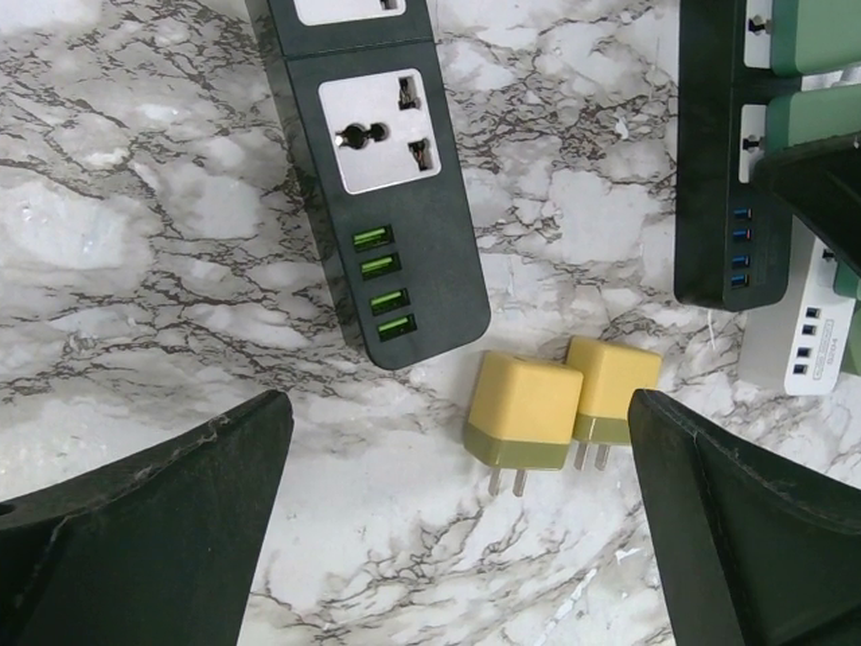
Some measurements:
Would shifting the gripper slightly rightward, as seen by the camera, bring it nearer to the black power strip at (733, 221)? -> yes
If the black power strip at (733, 221) tows the green strip at (503, 454) behind it, which way is the pair heading in the image, right or left? -> right
